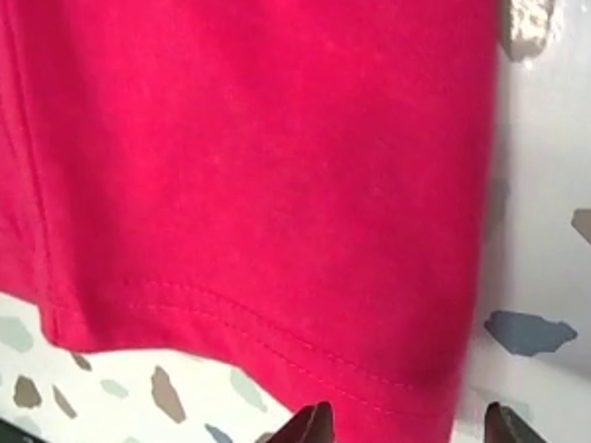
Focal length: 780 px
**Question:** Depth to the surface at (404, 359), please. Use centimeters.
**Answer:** Roughly 15.8 cm.

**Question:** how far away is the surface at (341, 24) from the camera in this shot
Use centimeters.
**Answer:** Approximately 14.2 cm.

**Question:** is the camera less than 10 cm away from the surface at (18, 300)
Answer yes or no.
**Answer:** No.

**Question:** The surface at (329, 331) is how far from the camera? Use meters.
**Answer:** It's 0.166 m away.

